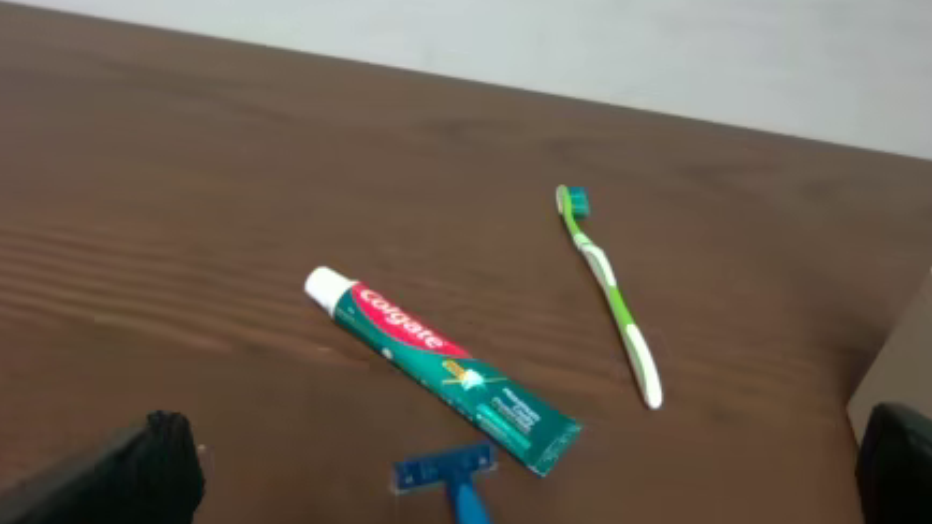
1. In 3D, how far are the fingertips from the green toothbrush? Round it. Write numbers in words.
Thirty-six centimetres.
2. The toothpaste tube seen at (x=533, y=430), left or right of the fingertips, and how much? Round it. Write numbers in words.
Right by one centimetre.
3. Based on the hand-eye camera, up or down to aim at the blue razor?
Down.
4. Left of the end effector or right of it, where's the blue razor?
Left.
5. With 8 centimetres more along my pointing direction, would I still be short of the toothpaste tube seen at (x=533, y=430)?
Yes.
